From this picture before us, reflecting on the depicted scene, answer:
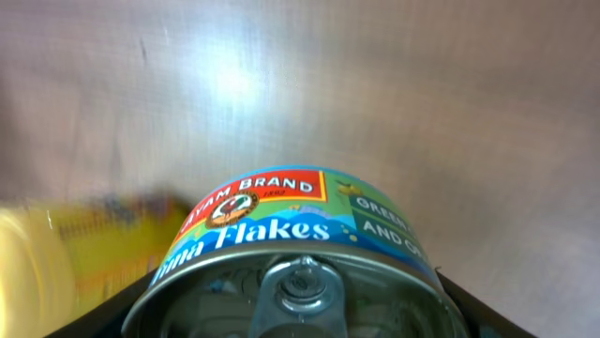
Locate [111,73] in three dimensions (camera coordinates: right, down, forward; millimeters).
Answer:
(-120, -61, 195)

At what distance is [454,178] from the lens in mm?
134

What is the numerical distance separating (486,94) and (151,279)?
0.464ft

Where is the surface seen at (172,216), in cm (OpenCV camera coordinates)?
(-6.8, 2.6, 16.6)

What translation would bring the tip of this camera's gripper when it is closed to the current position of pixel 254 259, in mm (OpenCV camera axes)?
(-8, -17, -37)

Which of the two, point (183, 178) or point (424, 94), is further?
point (183, 178)

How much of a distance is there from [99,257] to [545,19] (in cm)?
20.3

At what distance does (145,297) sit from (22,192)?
24.8 cm

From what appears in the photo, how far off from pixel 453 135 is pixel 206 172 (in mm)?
130

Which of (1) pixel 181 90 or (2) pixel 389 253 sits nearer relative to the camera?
(2) pixel 389 253

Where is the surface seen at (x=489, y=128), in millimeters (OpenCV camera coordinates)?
(82, -17, 128)

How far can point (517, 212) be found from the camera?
0.127 metres

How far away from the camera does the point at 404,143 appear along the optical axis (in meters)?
0.140

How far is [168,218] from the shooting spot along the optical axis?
0.162 metres

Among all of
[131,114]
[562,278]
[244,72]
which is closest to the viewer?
[562,278]

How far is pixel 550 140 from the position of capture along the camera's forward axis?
12.2 centimetres

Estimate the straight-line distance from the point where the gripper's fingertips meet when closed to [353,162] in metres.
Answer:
0.071

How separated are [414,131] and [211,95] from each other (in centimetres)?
11.0

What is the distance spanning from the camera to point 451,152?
0.134 metres

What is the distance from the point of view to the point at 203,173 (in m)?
0.177

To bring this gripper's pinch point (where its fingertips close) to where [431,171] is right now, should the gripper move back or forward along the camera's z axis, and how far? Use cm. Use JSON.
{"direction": "forward", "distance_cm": 4.2}

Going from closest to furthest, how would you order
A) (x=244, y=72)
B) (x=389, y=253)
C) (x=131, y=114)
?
(x=389, y=253)
(x=244, y=72)
(x=131, y=114)

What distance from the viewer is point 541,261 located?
126 mm

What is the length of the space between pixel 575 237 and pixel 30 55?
33.9 cm

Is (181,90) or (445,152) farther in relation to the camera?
(181,90)

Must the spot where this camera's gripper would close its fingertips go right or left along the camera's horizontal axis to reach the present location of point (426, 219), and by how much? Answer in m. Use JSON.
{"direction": "right", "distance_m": 0.059}

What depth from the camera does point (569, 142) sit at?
120 millimetres
